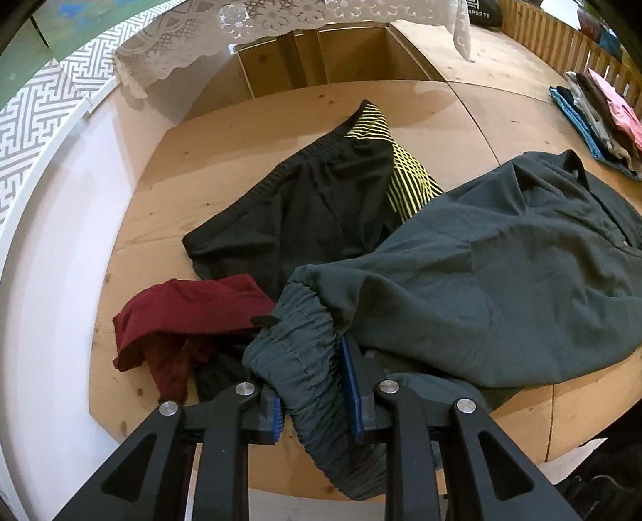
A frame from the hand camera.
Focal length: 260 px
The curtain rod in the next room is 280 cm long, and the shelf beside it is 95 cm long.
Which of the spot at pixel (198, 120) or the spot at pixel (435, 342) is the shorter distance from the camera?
the spot at pixel (435, 342)

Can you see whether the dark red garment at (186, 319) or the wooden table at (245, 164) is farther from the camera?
the wooden table

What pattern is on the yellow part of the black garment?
black and yellow stripes

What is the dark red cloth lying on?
the wooden table

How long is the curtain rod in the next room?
280 cm

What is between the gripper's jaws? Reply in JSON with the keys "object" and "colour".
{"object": "gathered end of a garment", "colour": "dark grey"}

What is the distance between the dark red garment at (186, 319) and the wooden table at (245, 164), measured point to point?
261 millimeters

